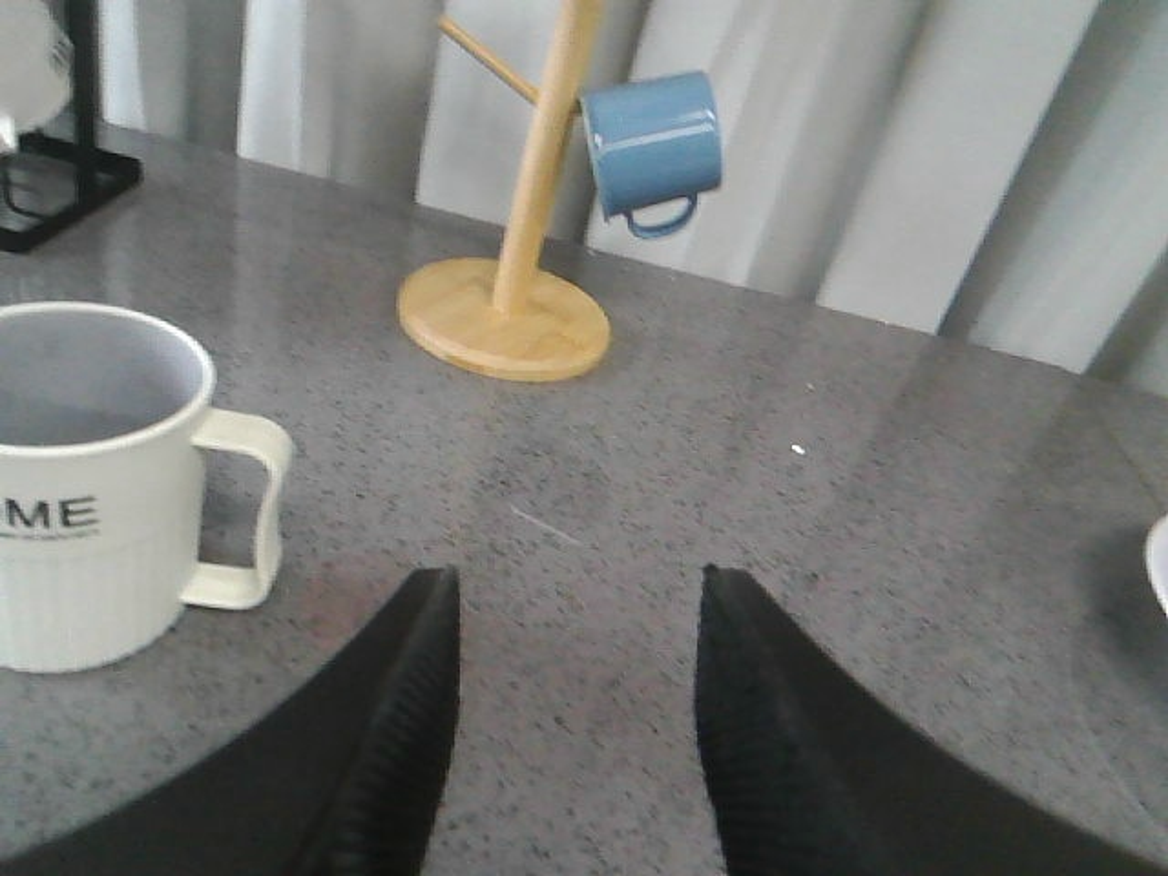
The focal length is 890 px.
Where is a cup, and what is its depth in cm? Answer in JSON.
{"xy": [106, 415], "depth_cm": 31.1}
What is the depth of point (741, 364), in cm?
58.9
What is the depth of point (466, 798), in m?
0.290
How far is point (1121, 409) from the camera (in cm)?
67.3
